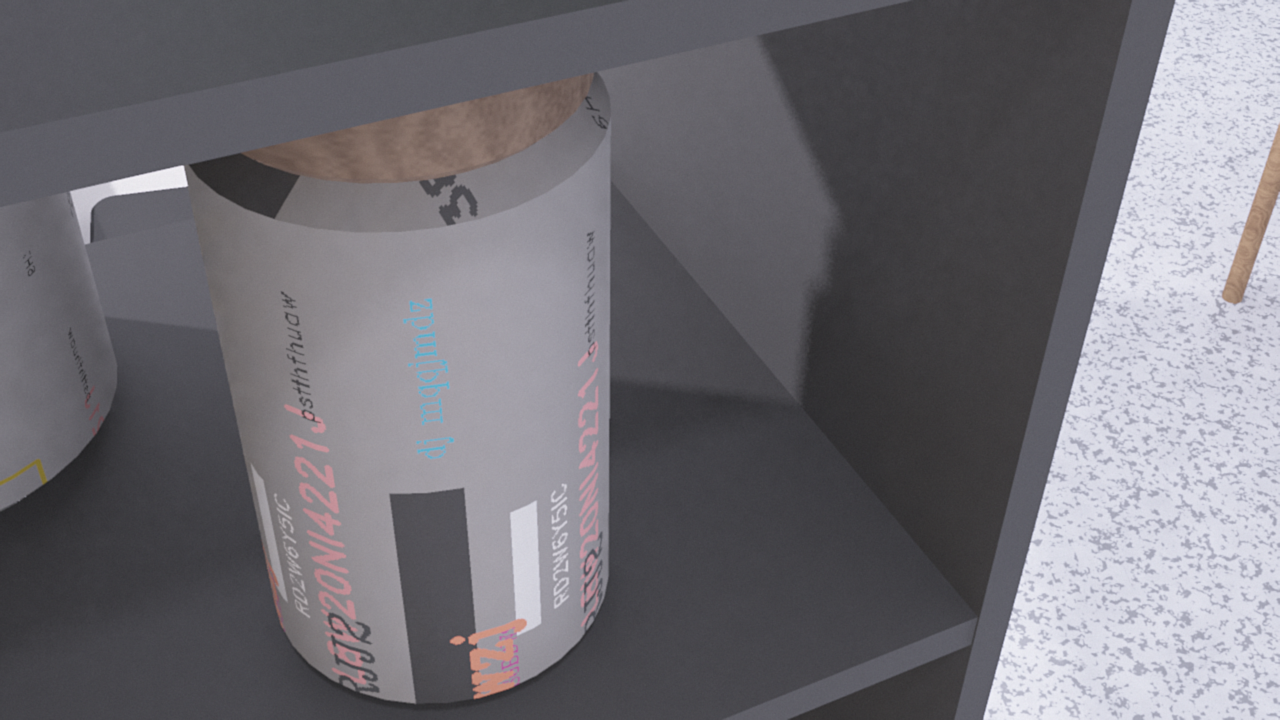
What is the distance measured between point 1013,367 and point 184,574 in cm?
16.9

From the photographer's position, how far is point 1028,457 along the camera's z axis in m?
0.276

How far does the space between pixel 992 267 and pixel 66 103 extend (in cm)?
16.2

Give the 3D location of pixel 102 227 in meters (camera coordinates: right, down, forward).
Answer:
(-0.233, -0.057, 0.658)

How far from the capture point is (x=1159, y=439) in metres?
1.886

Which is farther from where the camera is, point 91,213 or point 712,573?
point 91,213

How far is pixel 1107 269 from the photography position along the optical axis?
7.070ft

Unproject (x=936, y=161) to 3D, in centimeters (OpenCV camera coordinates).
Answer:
(5.3, -3.6, 27.2)

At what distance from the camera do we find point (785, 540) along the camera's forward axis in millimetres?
318

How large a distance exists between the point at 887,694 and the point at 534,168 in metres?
0.184

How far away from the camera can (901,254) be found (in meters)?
0.292

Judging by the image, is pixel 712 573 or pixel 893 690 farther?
pixel 893 690

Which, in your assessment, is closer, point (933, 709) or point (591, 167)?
point (591, 167)

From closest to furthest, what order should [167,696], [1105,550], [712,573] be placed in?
[167,696] < [712,573] < [1105,550]

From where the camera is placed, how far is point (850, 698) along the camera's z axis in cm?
37.0

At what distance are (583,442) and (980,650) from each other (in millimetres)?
105

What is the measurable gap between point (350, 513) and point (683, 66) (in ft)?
0.512

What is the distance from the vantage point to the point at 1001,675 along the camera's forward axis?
5.258ft

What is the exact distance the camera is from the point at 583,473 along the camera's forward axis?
26.3cm

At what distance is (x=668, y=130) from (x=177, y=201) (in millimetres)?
366

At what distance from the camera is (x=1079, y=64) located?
230mm

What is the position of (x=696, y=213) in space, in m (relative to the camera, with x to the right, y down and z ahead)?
(0.014, -0.036, 0.374)

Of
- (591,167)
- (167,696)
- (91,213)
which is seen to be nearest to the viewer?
(591,167)
